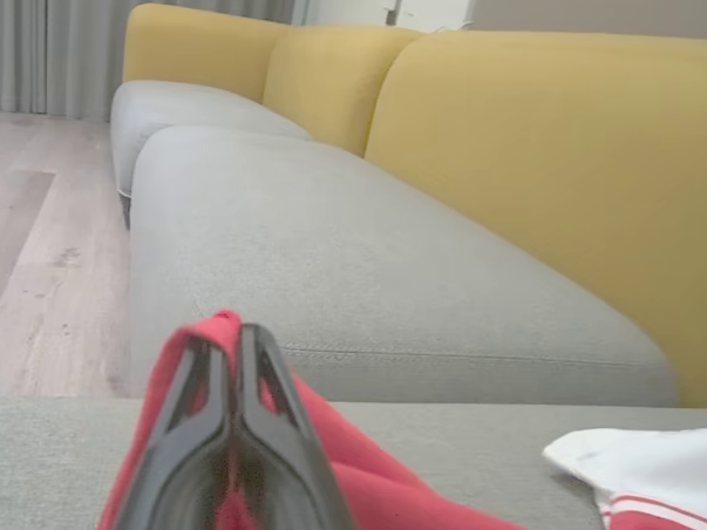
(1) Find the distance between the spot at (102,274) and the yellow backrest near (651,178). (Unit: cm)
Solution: About 107.3 centimetres, straight-line.
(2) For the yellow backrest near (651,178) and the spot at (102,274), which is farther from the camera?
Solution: It would be the spot at (102,274).
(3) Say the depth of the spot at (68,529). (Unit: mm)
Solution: Maybe 206 millimetres.
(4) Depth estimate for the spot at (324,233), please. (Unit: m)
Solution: Roughly 0.713 metres.
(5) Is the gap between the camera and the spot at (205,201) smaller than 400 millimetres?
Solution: no
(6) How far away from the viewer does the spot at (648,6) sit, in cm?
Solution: Its depth is about 124.8 centimetres.
